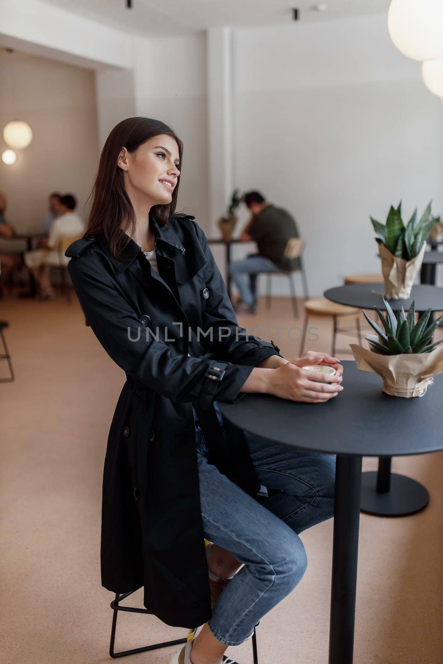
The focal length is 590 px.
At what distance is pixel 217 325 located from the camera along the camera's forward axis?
148 cm

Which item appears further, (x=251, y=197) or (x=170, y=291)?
(x=251, y=197)

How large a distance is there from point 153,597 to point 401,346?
749mm

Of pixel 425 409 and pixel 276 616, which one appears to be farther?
pixel 276 616

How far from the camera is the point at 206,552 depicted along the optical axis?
1.44m

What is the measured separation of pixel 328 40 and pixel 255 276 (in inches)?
88.3

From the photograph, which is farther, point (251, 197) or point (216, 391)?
point (251, 197)

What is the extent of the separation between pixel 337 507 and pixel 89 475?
155cm

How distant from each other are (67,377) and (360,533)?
7.61 ft

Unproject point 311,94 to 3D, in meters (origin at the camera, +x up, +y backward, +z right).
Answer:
(2.25, -5.58, 0.85)

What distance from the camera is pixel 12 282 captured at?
646cm

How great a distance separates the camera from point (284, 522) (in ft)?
4.29

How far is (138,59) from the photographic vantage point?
230 inches

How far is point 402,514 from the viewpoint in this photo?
2074 millimetres

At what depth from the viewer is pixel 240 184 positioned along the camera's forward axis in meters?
6.07

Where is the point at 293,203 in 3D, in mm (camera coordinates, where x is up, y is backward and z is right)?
(1282, -5910, 719)

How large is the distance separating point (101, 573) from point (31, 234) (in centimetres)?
478

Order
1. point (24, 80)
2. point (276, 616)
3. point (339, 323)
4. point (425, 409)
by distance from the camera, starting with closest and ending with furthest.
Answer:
point (425, 409), point (276, 616), point (24, 80), point (339, 323)

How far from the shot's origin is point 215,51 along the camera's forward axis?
5699 millimetres

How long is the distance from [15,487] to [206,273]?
141cm

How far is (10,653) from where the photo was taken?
1.49m

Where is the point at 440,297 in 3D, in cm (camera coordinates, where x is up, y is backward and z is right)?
(14, -234, 87)

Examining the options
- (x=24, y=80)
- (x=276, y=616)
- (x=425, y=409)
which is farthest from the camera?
(x=24, y=80)
